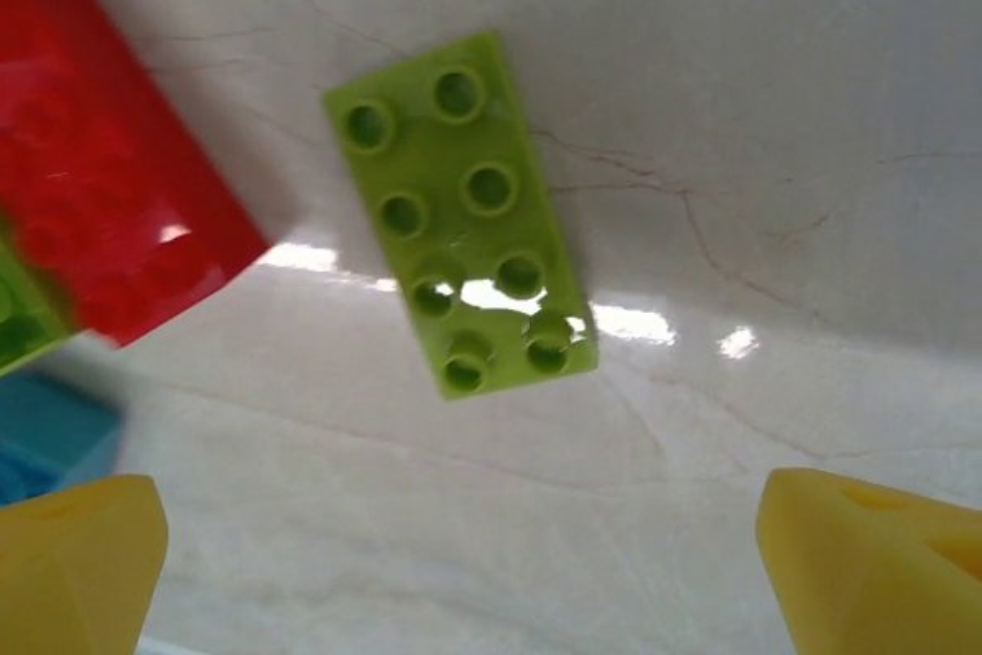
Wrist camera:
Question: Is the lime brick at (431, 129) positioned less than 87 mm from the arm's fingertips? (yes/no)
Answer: yes

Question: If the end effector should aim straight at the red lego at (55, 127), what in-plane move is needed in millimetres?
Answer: left by 70 / up by 44

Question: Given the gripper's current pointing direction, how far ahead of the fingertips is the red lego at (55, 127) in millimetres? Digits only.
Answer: 42

